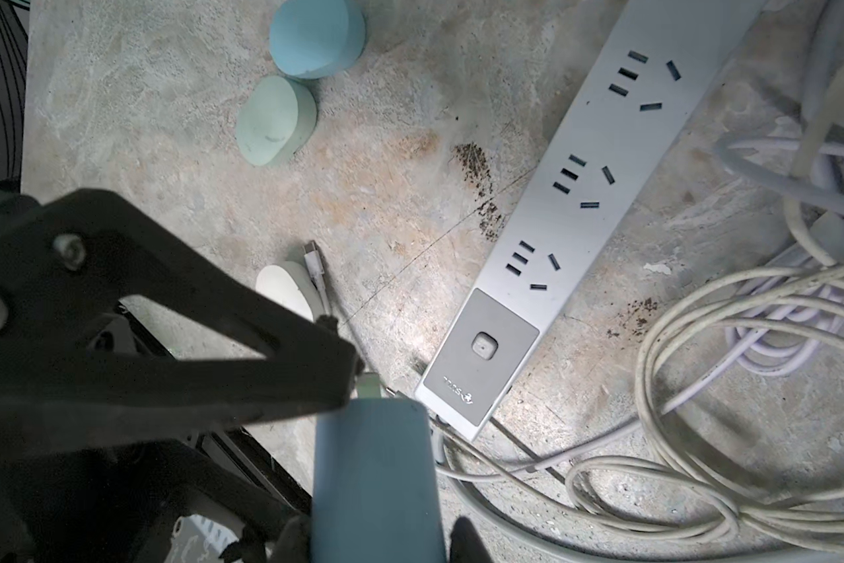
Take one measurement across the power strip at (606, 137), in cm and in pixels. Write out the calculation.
Physical size ~ 4.2 cm
Edges: (567, 111), (654, 170)
Size in pixels = sqrt((654 - 567)**2 + (170 - 111)**2) = 105 px
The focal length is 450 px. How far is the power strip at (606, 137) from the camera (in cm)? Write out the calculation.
Distance = focal length * physical size / size in pixels = 450 * 4.2 / 105 = 18.0 cm
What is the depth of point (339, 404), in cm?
8.8
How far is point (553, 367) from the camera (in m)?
0.253
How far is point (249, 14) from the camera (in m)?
0.307
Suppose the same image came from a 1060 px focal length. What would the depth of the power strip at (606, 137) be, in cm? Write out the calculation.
Distance = focal length * physical size / size in pixels = 1060 * 4.2 / 105 = 42.4 cm
